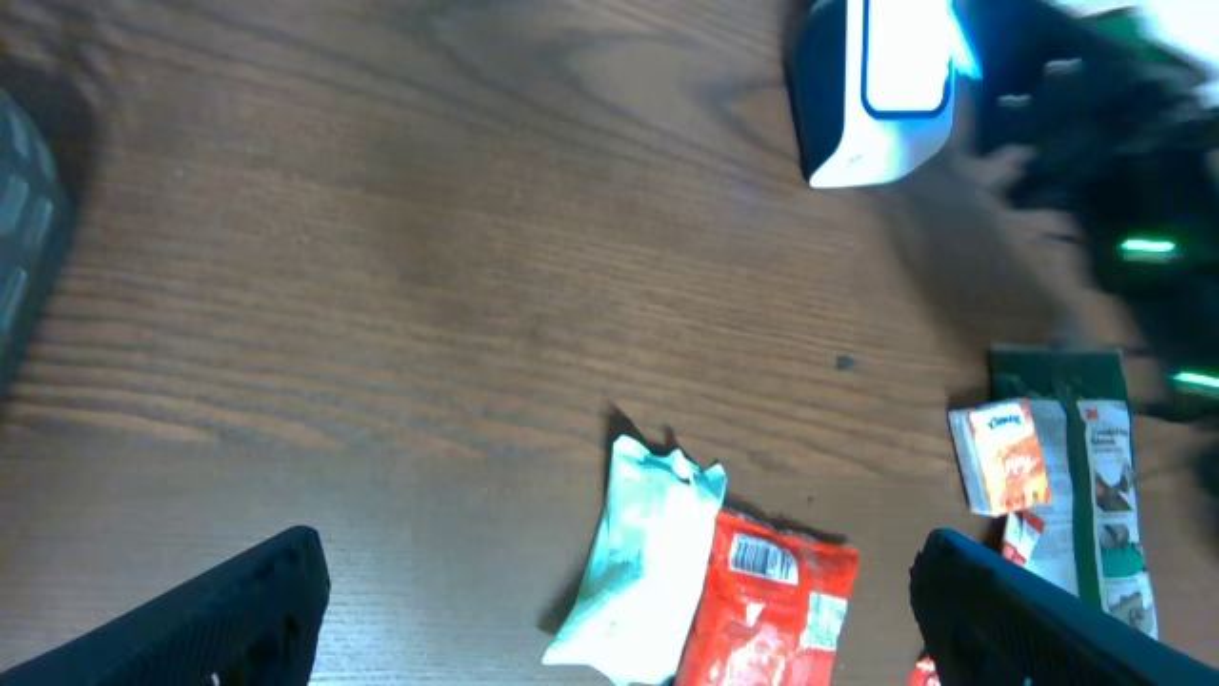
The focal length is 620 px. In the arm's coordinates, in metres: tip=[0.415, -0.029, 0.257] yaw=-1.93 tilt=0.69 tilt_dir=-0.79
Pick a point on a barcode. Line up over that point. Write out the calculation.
Barcode: at (764, 559)
Going straight down, the gripper lands at: (453, 475)
Gap right in the image: about 0.179 m
Gap up in the image: about -0.048 m
Image right, in the arm's axes = (cos(yaw), sin(yaw)) = (cos(-1.93), sin(-1.93)) = (-0.352, -0.936)
Image up, in the arm's axes = (-sin(yaw), cos(yaw)) = (0.936, -0.352)
Move = gap right * image right + gap up * image up = 0.179 * (-0.352, -0.936) + (-0.048) * (0.936, -0.352) = (-0.108, -0.151) m
Goal = tip + move = (0.415, -0.029) + (-0.108, -0.151) = (0.307, -0.180) m
Distance to move = sqrt((-0.108)^2 + (-0.151)^2) = 0.186 m
Already lined up (within 0.02 m)? 0.186 >= 0.02, so no
